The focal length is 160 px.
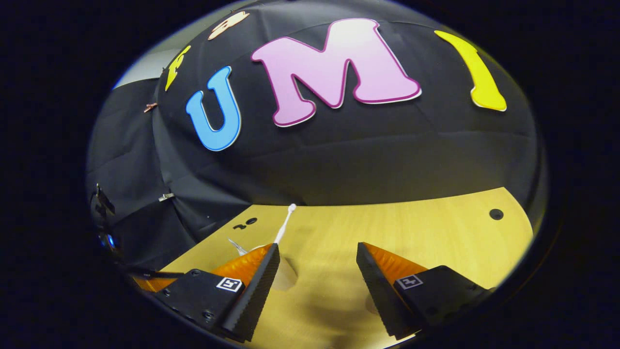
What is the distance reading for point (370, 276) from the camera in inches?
3.56

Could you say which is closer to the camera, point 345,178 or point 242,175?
point 345,178

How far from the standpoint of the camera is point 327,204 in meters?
0.548

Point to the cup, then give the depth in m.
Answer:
(286, 277), 0.236 m

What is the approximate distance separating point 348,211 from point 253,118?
0.440m

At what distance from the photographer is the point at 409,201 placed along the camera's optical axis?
41.5 cm

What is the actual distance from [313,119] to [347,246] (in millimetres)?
360

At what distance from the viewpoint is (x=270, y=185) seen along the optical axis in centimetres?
58.0

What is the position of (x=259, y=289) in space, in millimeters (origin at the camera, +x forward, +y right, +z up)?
(74, -34, -83)

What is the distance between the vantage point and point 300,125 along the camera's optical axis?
0.379 meters

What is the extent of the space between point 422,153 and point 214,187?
88.0 centimetres

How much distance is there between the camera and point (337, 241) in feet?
1.196

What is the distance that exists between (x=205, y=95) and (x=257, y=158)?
344 mm

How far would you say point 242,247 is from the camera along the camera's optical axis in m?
0.423

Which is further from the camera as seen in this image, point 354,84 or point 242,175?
point 242,175

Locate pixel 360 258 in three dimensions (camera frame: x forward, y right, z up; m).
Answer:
(0.124, 0.047, -0.085)

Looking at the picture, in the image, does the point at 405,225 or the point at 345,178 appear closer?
the point at 405,225

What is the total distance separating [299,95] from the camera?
1.068 ft

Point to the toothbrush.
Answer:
[283, 228]
